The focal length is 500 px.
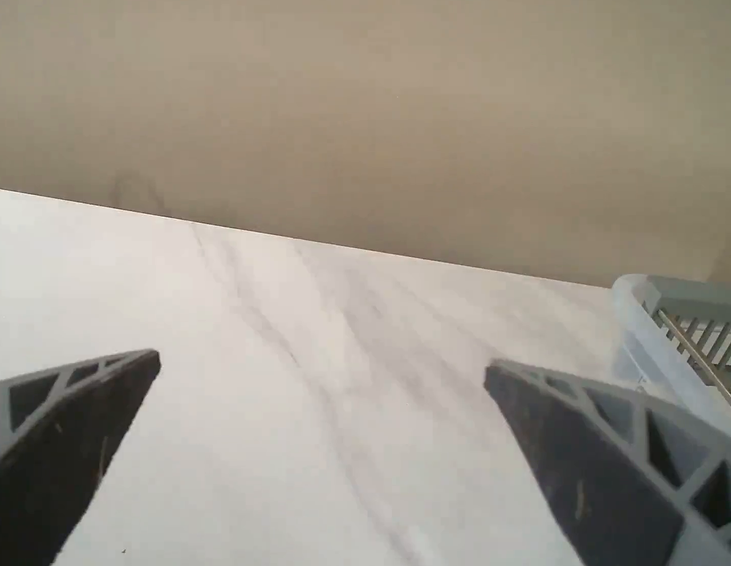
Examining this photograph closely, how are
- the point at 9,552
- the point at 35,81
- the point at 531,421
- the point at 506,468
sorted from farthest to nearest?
the point at 35,81, the point at 506,468, the point at 531,421, the point at 9,552

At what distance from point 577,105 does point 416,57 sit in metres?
0.36

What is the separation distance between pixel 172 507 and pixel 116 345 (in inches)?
8.66

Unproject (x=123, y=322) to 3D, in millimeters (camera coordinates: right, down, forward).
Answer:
(-294, 54, 583)

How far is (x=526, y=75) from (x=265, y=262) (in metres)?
0.66

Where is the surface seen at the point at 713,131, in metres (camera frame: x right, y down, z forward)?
(0.796, -0.328, 1.052)

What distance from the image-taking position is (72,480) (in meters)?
0.08

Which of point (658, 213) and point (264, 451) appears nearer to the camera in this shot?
point (264, 451)

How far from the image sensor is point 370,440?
0.52m

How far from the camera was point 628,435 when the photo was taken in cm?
8.2

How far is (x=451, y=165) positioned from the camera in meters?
1.07

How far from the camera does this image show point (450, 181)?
3.571 feet

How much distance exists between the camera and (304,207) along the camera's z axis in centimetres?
110.3

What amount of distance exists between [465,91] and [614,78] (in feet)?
1.04

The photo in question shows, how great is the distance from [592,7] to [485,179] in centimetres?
40.6

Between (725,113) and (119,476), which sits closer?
(119,476)

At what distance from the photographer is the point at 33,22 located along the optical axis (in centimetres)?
84.6

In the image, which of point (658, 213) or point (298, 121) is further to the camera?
point (658, 213)

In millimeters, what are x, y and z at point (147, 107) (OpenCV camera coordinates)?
(-455, -364, 963)

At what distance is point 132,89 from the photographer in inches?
37.00

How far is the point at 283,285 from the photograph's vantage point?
0.72 metres

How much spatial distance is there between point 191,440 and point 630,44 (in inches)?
42.06

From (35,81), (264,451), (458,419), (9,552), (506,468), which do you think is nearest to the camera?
(9,552)
